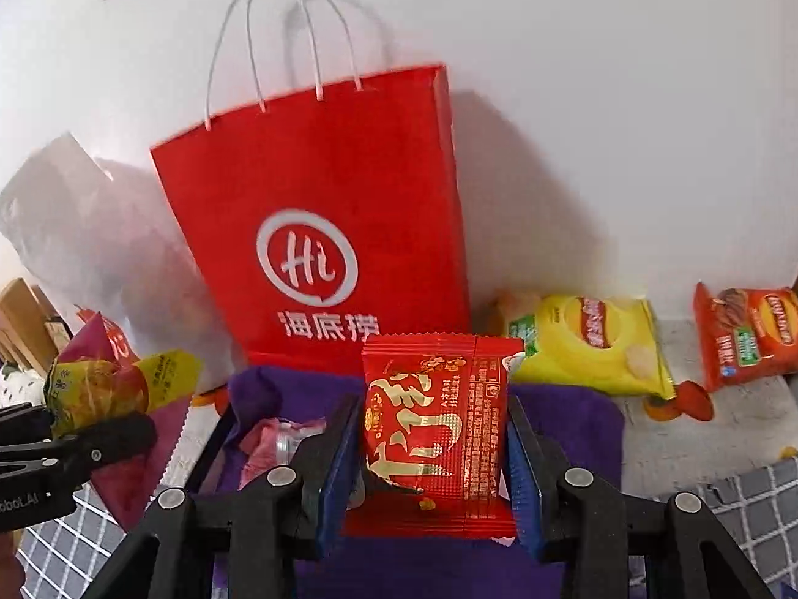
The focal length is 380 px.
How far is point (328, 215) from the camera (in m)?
0.240
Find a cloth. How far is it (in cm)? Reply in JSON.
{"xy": [458, 593], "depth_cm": 20.0}
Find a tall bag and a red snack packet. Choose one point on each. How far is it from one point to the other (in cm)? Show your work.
Tall bag: at (316, 206), depth ≈ 23.6 cm
Red snack packet: at (438, 391), depth ≈ 10.7 cm
Gap in the image plane ≈ 12.0 cm
Depth gap = 23.6 - 10.7 = 12.9 cm
Straight-line distance = sqrt(gap in the image plane^2 + depth gap^2) = sqrt(12.0^2 + 12.9^2) = 17.6 cm
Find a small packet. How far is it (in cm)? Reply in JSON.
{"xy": [751, 332], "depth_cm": 29.5}
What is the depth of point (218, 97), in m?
0.283
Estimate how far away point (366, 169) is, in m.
0.214
